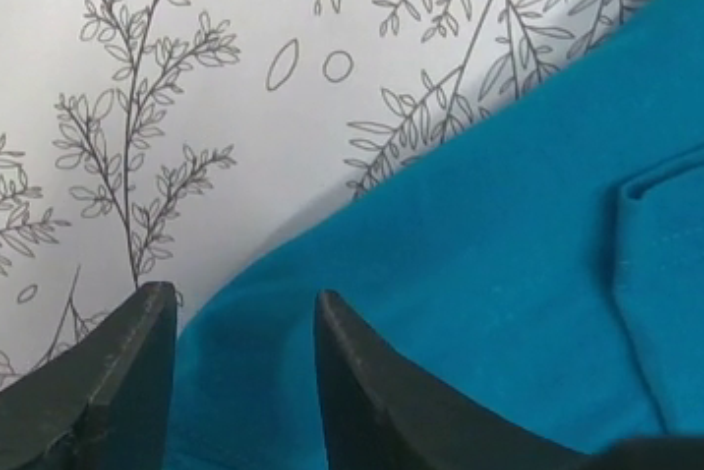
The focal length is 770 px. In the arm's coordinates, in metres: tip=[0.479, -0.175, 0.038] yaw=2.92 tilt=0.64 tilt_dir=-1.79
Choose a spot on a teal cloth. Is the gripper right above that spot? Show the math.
Teal cloth: at (644, 252)
Where the gripper would land: (240, 273)
Gap right in the image ≈ 0.083 m
Gap up in the image ≈ 0.008 m
Image right, in the arm's axes = (cos(yaw), sin(yaw)) = (cos(2.92), sin(2.92)) = (-0.976, 0.220)
Image up, in the arm's axes = (-sin(yaw), cos(yaw)) = (-0.220, -0.976)
Move = gap right × image right + gap up × image up = 0.083 × (-0.976, 0.220) + 0.008 × (-0.220, -0.976) = (-0.083, 0.010) m
Goal = tip + move = (0.479, -0.175) + (-0.083, 0.010) = (0.396, -0.165) m
Distance to move = √((-0.083)² + 0.010²) = 0.084 m
Lined up (within 0.02 m)? 0.084 ≥ 0.02, so no
